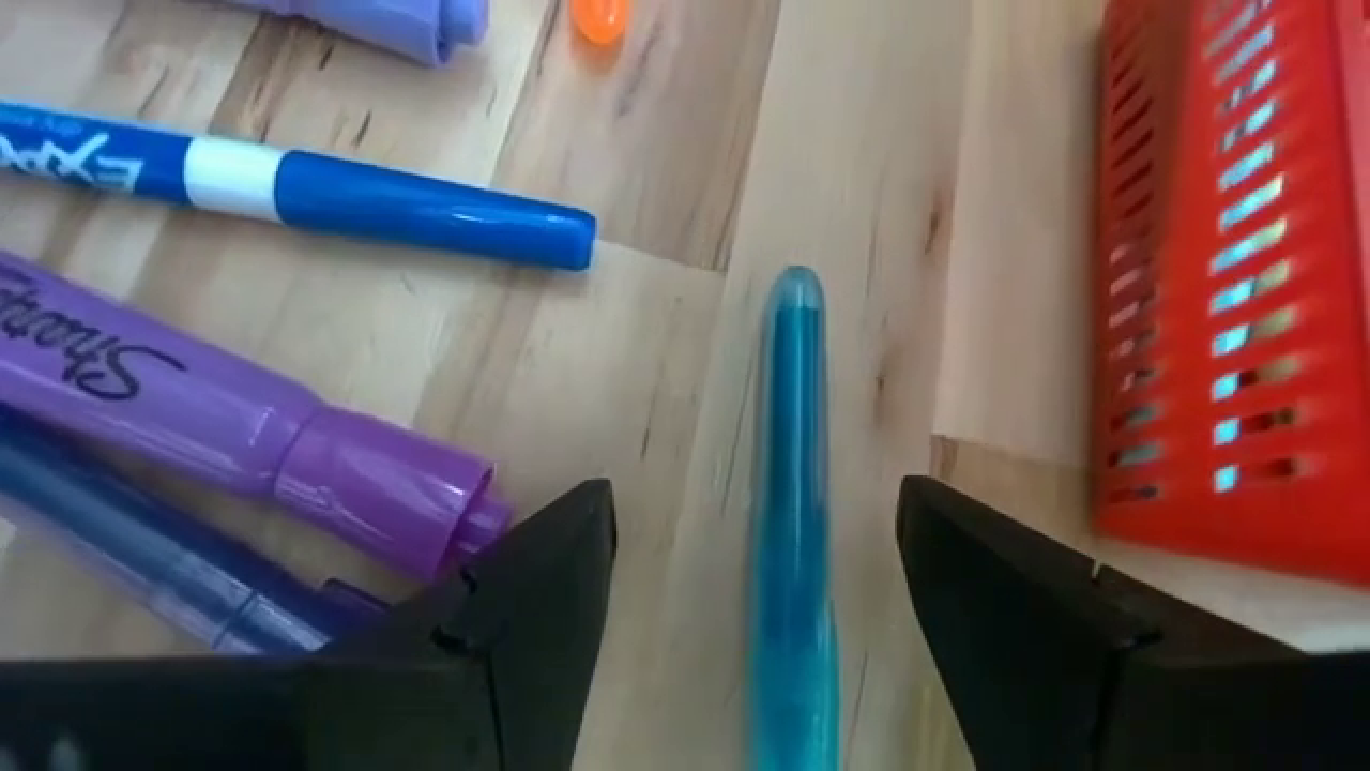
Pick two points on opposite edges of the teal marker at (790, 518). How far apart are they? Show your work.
True size ≈ 1.1 cm
Edge pixels: (754, 518), (827, 518)
Apparent size = 827 - 754 = 73 px
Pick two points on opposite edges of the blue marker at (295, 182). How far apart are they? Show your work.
True size ≈ 1.0 cm
Edge pixels: (288, 224), (301, 150)
Apparent size = √((301 - 288)² + (224 - 150)²) = 75 px
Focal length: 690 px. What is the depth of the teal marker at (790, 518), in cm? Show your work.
Depth = focal length · true size / apparent size = 690 · 1.1 / 73 = 10.4 cm
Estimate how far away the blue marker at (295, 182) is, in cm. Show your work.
Depth = focal length · true size / apparent size = 690 · 1.0 / 75 = 9.2 cm
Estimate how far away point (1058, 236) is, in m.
0.138
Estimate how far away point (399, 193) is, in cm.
9.7
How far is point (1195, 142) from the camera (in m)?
0.110
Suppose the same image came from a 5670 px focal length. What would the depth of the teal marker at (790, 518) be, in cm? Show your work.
Depth = focal length · true size / apparent size = 5670 · 1.1 / 73 = 85.4 cm
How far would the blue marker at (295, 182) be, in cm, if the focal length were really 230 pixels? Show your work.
Depth = focal length · true size / apparent size = 230 · 1.0 / 75 = 3.1 cm
